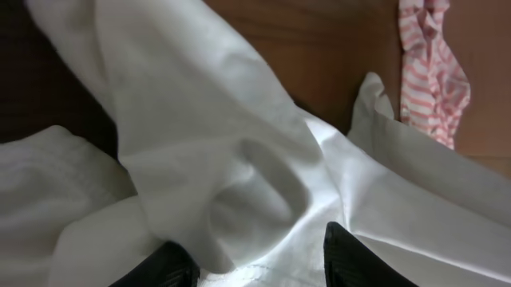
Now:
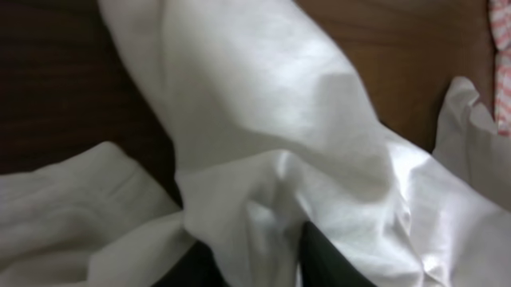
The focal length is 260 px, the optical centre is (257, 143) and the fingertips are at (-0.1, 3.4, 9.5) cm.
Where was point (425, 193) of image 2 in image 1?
[333, 159]
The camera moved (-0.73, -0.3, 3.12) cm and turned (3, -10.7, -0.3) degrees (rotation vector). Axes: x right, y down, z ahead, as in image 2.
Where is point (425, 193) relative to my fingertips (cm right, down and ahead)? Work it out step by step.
Same point in image 1: (333, 159)
Lens distortion: small
Without the rotation = (333, 159) rotated by (-3, 10.7, 0.3) degrees = (390, 175)
Disparity in x = 390 - 425 = -35 px
Pixels from centre = 390 - 257 = 133 px
Depth = (focal length × move right - pixels from centre × move ahead) / disparity = (260 × (-0.73) - 133 × 3.12) / (-35) = (-189.8 - 414.96) / (-35) = -604.76 / (-35) = 17.3 cm
Right of the camera = (x - centre x) × depth / focal length = (425 - 257) × 17.3 / 260 = 11.2 cm
Down from the camera = (y - centre y) × depth / focal length = (193 - 143) × 17.3 / 260 = 3.3 cm
From the fingertips = (right, down, depth) - fingertips = (11.2, 3.3, 17.3) - (-0.1, 3.4, 9.5) = (11.3, -0.1, 7.8) cm
Would the fingertips close on that exact spot? no
